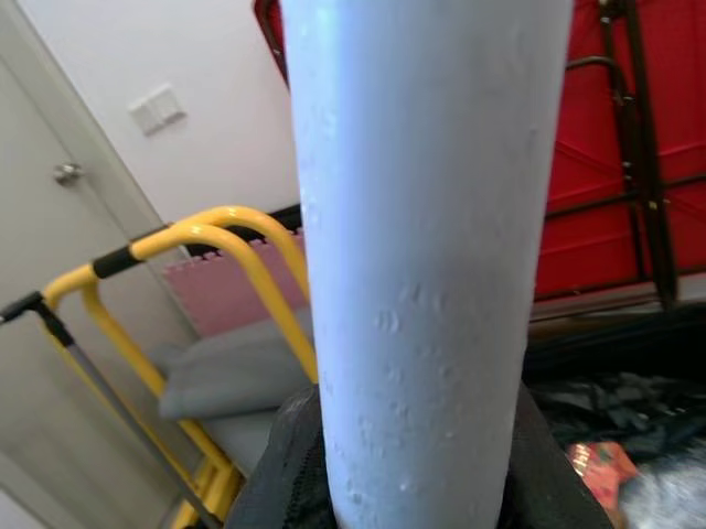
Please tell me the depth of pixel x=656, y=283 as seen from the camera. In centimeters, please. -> 95.4 centimeters from the camera.
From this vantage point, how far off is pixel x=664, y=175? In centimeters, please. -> I'd estimate 90.6 centimeters.
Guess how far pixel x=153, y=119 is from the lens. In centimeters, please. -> That's 119.5 centimeters.
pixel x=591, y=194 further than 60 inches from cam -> no
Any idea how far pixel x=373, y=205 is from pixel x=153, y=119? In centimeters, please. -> Looks like 131.7 centimeters.
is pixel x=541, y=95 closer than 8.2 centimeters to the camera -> yes
